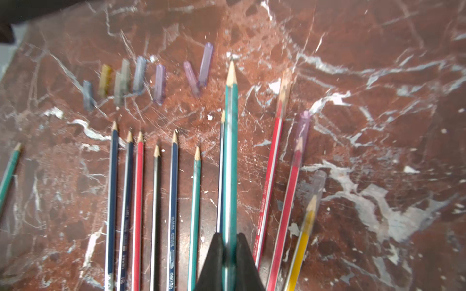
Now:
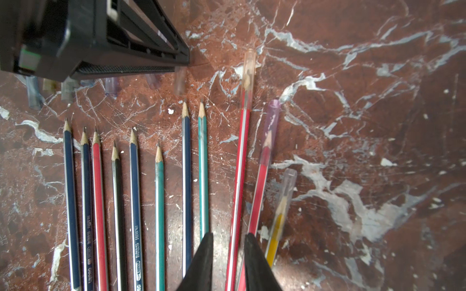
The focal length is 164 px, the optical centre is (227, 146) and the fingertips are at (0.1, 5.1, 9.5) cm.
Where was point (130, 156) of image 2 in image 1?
[172, 154]
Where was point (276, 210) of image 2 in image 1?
[306, 208]
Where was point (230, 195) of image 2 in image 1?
[262, 193]
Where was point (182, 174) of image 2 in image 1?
[219, 172]
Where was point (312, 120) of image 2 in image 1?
[339, 130]
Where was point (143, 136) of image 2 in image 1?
[183, 138]
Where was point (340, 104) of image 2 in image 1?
[365, 118]
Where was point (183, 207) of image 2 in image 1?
[219, 201]
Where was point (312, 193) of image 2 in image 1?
[339, 194]
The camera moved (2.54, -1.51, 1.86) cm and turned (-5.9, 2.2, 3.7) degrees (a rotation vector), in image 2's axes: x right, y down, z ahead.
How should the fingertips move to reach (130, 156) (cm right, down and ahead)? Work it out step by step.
In image 1: (172, 154)
Lens distortion: small
With the camera's turn undone = (172, 154) rotated by (5.9, -2.2, -3.7) degrees = (165, 141)
Shift in x = 165 - 130 = 35 px
Pixels from centre = 165 - 227 = -62 px
Depth = (focal length * move right - pixels from centre * move ahead) / shift = (164 * 2.54 - (-62) * 1.86) / 35 = (416.56 - (-115.32)) / 35 = 531.88 / 35 = 15.2 cm
Right of the camera = (x - centre x) * depth / focal length = (130 - 227) * 15.2 / 164 = -9.0 cm
Down from the camera = (y - centre y) * depth / focal length = (156 - 146) * 15.2 / 164 = 0.9 cm
From the fingertips = (right, down, depth) - fingertips = (-9.0, 0.9, 15.2) - (0.1, 5.1, 9.5) = (-9.1, -4.2, 5.7) cm
Would the fingertips close on that exact spot? no
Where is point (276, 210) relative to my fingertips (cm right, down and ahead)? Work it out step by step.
In image 1: (306, 208)
Lens distortion: small
With the camera's turn undone = (306, 208) rotated by (5.9, -2.2, -3.7) degrees = (299, 184)
Shift in y = 184 - 210 = -26 px
Pixels from centre = 184 - 146 = 38 px
Depth = (focal length * move down - pixels from centre * move ahead) / shift = (164 * (-1.51) - 38 * 1.86) / (-26) = (-247.64 - 70.68) / (-26) = -318.32 / (-26) = 12.2 cm
Right of the camera ~ 3.7 cm
Down from the camera ~ 4.5 cm
From the fingertips = (right, down, depth) - fingertips = (3.7, 4.5, 12.2) - (0.1, 5.1, 9.5) = (3.6, -0.6, 2.7) cm
Would the fingertips close on that exact spot? no
